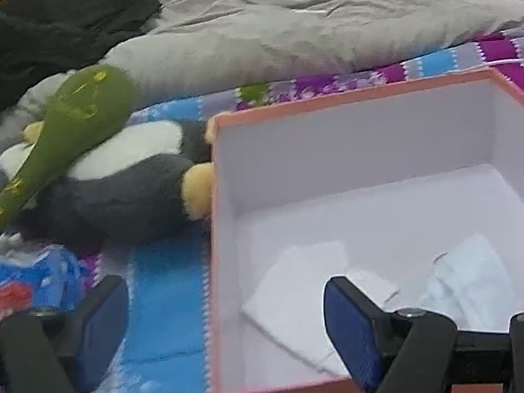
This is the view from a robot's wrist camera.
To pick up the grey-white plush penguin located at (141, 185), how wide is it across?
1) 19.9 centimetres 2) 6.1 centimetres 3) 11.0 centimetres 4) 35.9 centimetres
3
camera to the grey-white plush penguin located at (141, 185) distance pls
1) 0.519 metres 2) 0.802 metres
1
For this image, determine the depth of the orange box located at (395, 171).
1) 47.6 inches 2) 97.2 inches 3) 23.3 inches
3
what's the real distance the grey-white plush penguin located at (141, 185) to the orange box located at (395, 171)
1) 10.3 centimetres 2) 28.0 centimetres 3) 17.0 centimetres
2
